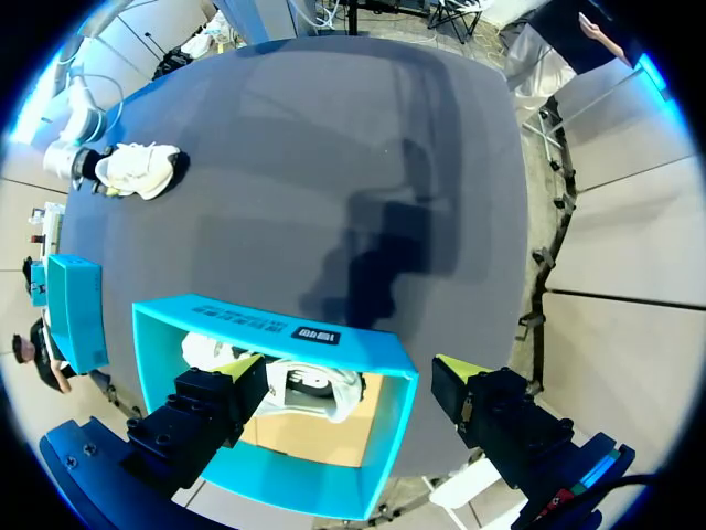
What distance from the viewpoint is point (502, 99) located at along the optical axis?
338mm

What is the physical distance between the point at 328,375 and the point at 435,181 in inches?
12.84

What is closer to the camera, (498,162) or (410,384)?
(410,384)

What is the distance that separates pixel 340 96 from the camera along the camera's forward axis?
13.65 inches

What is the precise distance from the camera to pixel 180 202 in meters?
0.354

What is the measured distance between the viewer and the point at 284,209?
348 mm

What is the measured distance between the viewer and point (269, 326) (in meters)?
0.279

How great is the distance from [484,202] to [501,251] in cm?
8.8

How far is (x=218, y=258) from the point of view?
0.351 metres

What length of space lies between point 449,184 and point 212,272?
1.397 ft

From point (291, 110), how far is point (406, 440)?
0.645 meters

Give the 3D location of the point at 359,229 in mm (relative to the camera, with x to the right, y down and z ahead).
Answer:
(12, -62, 345)

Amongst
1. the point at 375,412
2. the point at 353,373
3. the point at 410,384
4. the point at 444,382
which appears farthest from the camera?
the point at 375,412

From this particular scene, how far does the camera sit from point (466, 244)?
1.120ft

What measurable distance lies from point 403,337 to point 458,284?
12.0 centimetres

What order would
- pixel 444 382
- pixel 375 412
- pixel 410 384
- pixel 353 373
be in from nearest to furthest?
1. pixel 444 382
2. pixel 410 384
3. pixel 353 373
4. pixel 375 412

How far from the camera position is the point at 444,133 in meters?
0.342

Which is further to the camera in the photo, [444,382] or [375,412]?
[375,412]

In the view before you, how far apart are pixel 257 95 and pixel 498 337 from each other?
655 millimetres

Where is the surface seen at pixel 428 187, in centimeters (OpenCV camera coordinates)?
(12.4, -13.3, 34.3)

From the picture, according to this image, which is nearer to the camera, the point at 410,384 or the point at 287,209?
the point at 410,384

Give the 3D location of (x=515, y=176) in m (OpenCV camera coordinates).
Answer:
(0.315, -0.181, 0.339)

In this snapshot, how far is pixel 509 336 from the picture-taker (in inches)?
13.35
